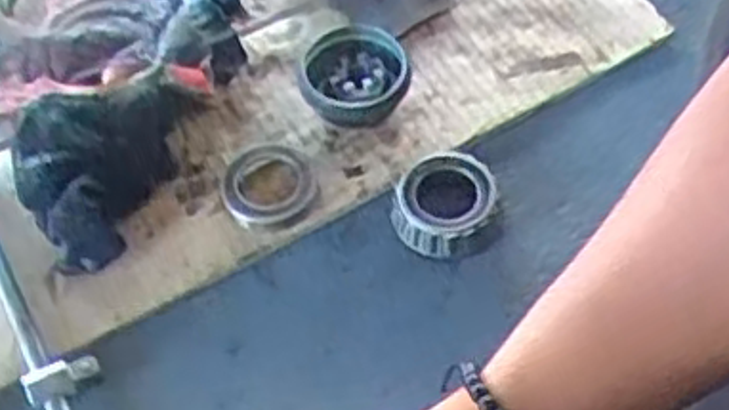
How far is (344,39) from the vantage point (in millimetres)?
741

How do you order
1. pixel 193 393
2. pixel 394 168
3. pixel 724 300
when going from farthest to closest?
pixel 394 168 > pixel 193 393 > pixel 724 300

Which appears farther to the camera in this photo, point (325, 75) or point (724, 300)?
point (325, 75)

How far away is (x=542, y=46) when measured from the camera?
2.505ft

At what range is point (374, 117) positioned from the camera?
71.6 cm

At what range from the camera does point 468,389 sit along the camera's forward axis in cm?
39.8

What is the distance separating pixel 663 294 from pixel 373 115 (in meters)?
0.35

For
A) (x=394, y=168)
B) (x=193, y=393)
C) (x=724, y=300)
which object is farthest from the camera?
(x=394, y=168)

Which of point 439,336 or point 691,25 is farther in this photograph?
point 691,25

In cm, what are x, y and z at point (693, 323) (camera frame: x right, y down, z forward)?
(11.8, 4.2, 38.5)

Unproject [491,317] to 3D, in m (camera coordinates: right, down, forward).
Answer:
(0.077, 0.069, 0.662)

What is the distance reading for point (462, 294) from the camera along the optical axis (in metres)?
0.67

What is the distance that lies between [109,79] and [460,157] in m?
0.23

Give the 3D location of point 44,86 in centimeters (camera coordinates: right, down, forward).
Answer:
(-20.8, -7.7, 72.6)

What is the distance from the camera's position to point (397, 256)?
681 millimetres

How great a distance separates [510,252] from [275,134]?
17.6 cm

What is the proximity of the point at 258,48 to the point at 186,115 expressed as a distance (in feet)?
0.25

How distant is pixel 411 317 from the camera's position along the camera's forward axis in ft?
2.19

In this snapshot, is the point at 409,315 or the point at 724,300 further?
the point at 409,315

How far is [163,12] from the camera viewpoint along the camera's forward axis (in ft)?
2.61

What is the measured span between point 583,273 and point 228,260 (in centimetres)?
31.5

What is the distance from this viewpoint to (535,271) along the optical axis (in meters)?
0.67

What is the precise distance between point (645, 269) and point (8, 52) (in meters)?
0.53
